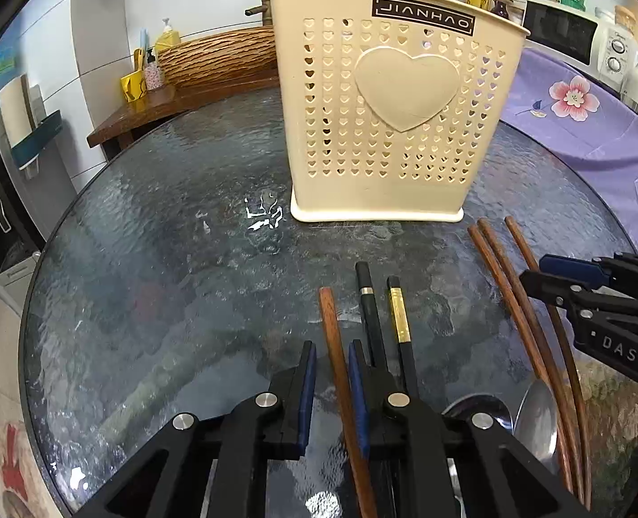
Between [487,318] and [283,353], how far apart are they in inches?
4.76

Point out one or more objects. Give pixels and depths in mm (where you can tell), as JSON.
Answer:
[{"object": "round glass table", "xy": [155, 267]}, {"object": "cream holder", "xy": [402, 110], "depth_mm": 130}]

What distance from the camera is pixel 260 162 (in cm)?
26.2

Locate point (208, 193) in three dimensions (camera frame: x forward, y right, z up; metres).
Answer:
(0.229, -0.099, 0.060)

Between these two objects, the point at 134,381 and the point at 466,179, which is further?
the point at 466,179

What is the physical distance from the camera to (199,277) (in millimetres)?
166

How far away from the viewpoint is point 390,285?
150 mm

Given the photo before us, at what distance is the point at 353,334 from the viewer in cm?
13.8

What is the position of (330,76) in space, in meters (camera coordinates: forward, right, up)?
(0.117, 0.004, 0.093)

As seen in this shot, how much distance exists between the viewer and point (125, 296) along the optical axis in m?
0.157

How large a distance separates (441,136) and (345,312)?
0.391 ft

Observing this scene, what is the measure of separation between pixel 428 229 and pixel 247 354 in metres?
0.150

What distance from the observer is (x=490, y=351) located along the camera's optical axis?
126mm

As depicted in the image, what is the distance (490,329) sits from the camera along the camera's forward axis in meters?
0.135

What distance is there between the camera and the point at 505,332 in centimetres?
13.3

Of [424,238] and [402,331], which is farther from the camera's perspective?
[424,238]

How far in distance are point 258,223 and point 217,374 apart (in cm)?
11.2

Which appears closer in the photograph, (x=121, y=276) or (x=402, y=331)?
(x=402, y=331)
